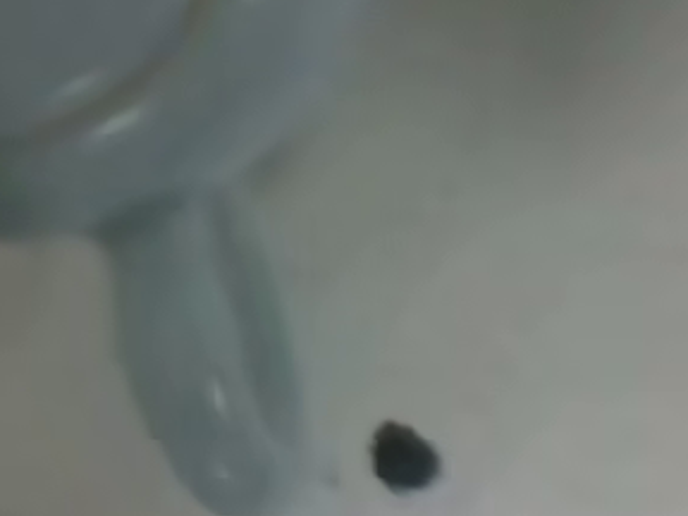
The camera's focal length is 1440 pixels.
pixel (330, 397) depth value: 20 centimeters
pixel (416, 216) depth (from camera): 19 centimeters
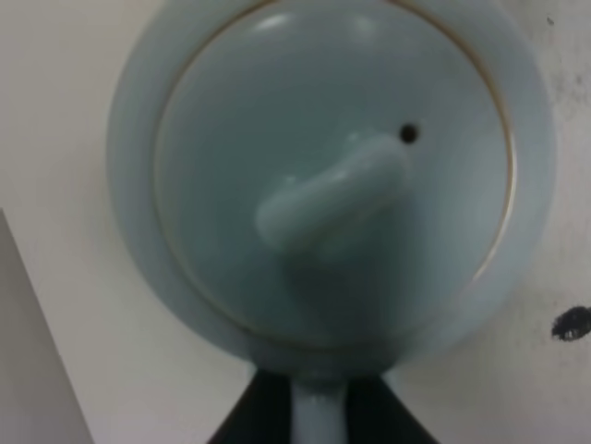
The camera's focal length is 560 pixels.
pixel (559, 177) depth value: 17 centimeters
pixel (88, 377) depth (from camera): 32 centimeters
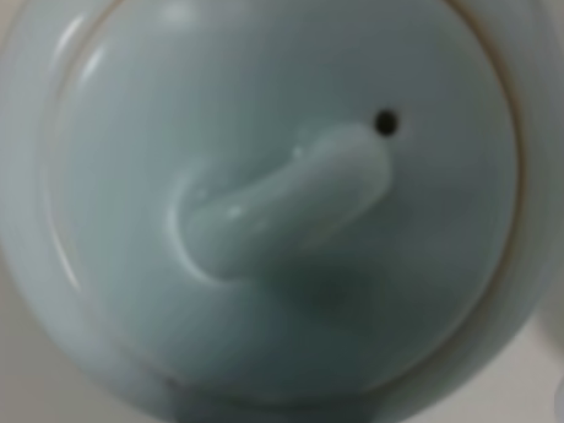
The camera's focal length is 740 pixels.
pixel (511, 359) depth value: 25 centimeters
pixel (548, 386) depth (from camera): 24 centimeters
